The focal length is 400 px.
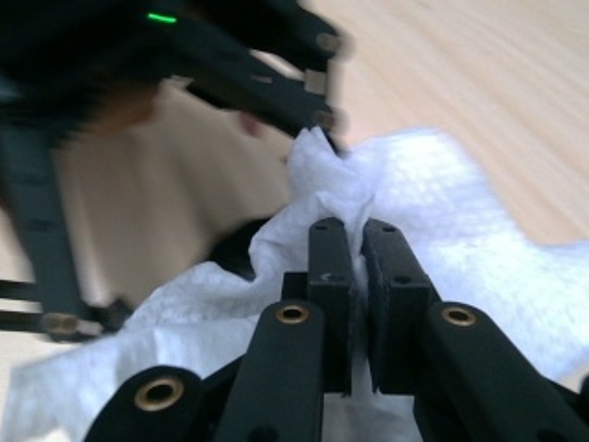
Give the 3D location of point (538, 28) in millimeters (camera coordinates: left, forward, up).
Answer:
(-163, 259, 129)

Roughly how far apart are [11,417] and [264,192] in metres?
0.11

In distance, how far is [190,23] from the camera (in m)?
0.10

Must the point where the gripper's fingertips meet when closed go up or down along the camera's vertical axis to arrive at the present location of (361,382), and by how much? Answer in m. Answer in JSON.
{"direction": "down", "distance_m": 0.027}

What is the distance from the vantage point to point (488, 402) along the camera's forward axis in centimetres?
4.7

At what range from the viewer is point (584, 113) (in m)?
0.21

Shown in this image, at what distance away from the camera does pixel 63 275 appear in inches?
3.65

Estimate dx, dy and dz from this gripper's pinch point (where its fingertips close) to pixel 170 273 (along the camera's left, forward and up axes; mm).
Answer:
(61, 43, -14)

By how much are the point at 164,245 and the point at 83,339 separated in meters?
0.08

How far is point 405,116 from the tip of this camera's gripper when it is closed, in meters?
0.12

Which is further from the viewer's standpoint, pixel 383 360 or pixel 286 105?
pixel 286 105

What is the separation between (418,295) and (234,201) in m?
0.12

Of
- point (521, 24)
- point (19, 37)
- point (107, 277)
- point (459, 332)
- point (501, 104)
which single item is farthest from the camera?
point (521, 24)

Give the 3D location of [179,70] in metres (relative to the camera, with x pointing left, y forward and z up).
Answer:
(0.029, 0.103, 0.038)

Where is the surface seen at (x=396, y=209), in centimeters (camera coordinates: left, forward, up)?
(-2.5, 9.8, 0.3)

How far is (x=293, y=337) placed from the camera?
6.1 cm

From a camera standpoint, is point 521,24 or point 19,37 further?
point 521,24

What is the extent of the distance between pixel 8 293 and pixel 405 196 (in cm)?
9.4

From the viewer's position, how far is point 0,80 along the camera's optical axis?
83 millimetres

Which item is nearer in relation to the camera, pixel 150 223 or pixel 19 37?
pixel 19 37

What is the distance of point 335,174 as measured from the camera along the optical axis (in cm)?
10.1

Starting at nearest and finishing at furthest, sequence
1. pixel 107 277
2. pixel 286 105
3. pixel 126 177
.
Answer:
pixel 286 105, pixel 107 277, pixel 126 177

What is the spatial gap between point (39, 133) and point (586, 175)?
0.22m

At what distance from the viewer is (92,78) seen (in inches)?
3.66

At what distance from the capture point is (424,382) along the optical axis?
0.07 metres

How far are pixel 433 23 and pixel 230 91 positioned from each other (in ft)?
0.68

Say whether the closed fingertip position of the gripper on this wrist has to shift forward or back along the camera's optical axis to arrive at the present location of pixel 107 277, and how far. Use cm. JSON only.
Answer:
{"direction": "forward", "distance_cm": 4.2}
